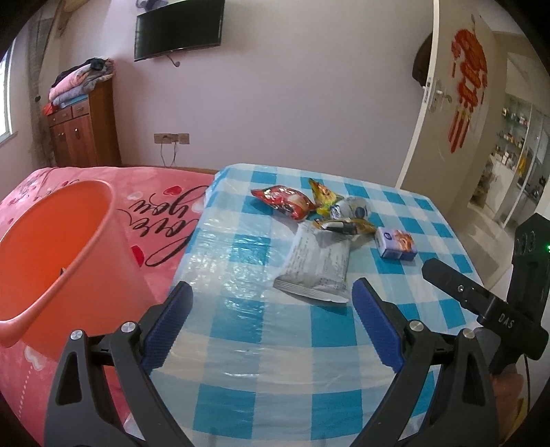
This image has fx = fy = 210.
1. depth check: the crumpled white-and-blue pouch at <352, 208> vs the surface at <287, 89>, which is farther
The surface at <287, 89> sits farther back.
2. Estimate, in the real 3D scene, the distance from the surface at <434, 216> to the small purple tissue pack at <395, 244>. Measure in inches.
roughly 11.1 in
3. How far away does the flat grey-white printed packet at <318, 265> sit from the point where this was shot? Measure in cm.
27.3 cm or so.
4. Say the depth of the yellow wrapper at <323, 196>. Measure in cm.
Roughly 39.0 cm from the viewpoint.
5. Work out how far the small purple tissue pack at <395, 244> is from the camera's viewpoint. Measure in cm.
It's about 31.3 cm away.
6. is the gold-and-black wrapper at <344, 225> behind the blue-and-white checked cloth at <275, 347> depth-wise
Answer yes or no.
Yes.
